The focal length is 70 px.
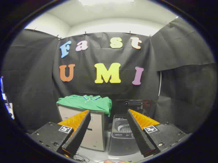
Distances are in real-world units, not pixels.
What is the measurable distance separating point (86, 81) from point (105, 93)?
0.334 m

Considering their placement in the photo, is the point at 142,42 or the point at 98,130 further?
the point at 142,42

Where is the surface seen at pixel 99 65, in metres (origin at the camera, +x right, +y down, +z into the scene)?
(-0.135, -0.260, 1.024)

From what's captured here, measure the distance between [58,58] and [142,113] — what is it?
1.578m

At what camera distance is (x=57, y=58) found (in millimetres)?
1016

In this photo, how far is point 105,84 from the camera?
40.32 inches

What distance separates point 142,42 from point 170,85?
90.3 centimetres

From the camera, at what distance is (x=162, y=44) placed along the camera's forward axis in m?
0.657

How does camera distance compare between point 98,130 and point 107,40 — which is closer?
point 98,130

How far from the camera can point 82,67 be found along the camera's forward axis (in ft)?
3.390

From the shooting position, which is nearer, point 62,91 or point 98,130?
point 98,130

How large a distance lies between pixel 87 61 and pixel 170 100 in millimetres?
1315

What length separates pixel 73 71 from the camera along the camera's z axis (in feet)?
3.428

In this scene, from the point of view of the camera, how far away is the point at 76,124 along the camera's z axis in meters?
0.079

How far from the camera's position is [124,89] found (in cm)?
101.0

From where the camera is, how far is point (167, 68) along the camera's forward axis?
0.655 meters

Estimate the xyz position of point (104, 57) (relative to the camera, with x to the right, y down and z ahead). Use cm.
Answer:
(-6.8, -39.4, 100.8)
